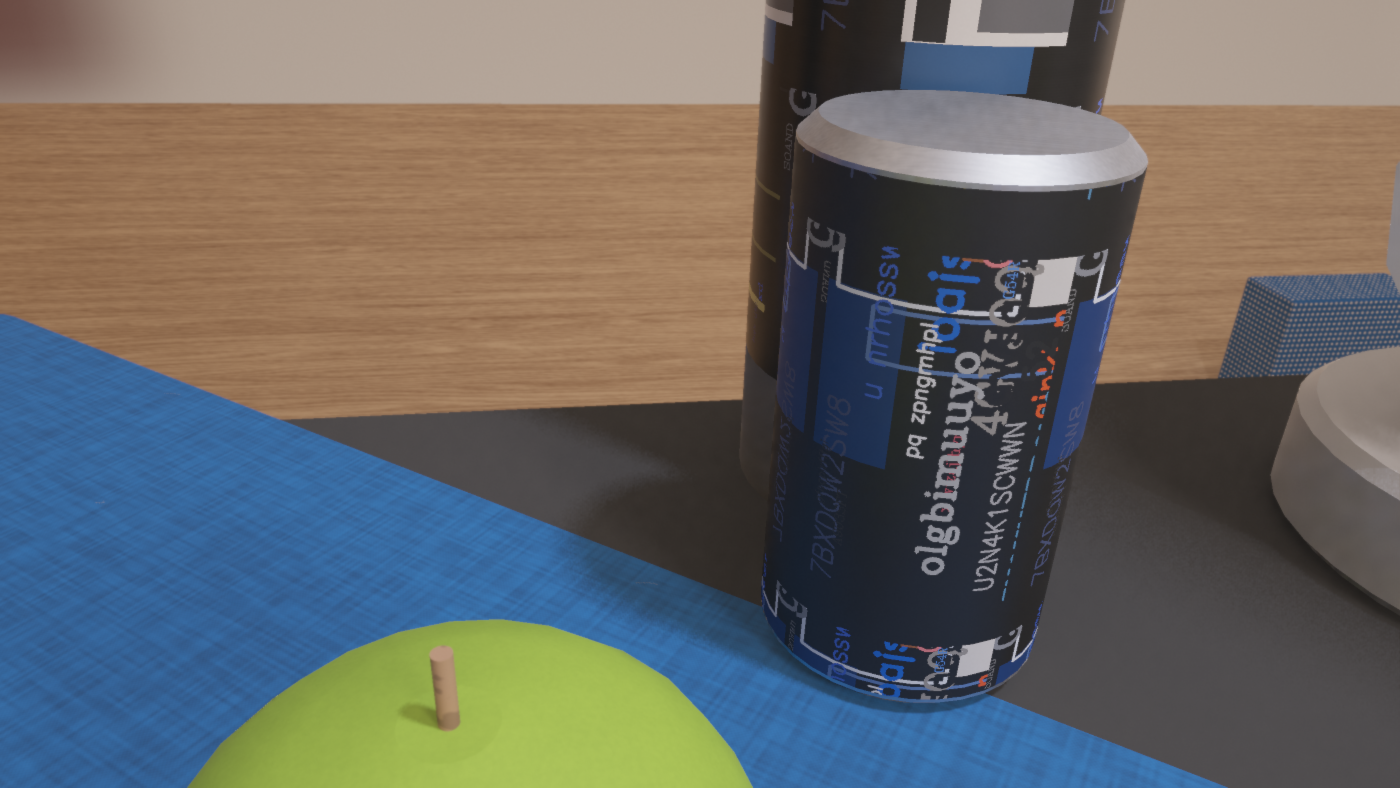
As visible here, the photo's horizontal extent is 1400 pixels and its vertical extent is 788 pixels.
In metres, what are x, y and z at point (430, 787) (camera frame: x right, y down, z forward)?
(-0.028, 0.041, 0.106)

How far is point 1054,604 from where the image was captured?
0.844 ft

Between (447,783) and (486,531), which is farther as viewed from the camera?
(486,531)

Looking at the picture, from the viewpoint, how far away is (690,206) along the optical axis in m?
3.110

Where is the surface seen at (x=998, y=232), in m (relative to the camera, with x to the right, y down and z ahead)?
(0.050, -0.027, 0.169)

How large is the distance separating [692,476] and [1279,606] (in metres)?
0.162

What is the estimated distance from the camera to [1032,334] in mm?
178

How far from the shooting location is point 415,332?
86.43 inches

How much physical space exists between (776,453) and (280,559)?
13.6 centimetres

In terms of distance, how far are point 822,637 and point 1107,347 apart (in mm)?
2218

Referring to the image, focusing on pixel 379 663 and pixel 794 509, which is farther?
pixel 794 509

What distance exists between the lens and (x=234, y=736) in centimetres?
12.4

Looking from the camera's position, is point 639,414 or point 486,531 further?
point 639,414

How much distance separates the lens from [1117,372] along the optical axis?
213.0 cm

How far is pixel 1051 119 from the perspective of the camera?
0.637 feet

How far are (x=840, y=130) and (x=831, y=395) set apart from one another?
0.050 m

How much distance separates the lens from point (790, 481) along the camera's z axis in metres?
0.214

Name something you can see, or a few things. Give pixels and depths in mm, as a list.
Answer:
- can (936, 378): 182 mm
